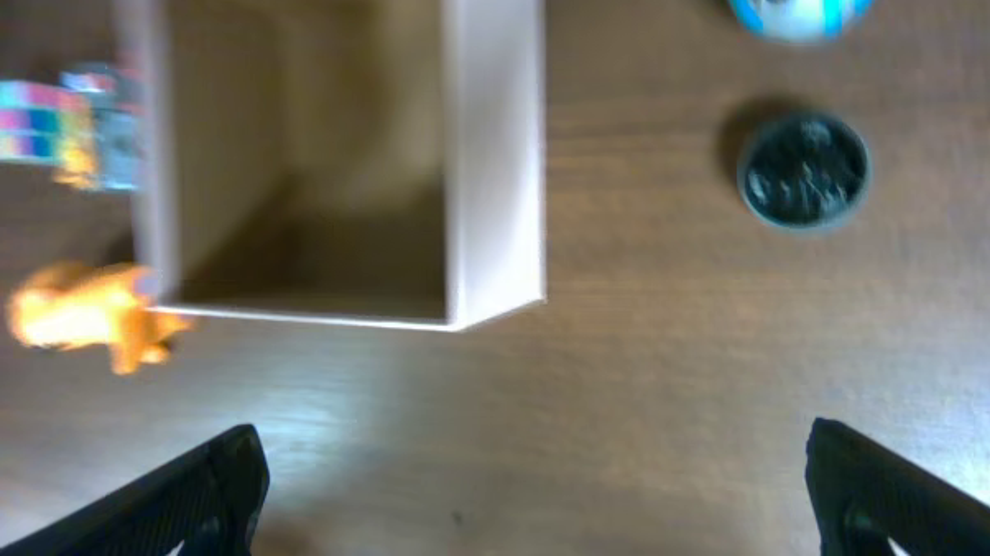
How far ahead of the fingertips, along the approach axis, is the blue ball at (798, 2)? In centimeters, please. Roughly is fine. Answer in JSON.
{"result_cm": 16}
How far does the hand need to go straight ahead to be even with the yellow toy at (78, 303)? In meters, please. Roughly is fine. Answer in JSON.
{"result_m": 0.25}
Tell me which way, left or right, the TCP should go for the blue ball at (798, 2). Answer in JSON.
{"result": "right"}
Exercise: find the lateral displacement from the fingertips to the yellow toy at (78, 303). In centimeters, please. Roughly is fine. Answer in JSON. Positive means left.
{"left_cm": 31}
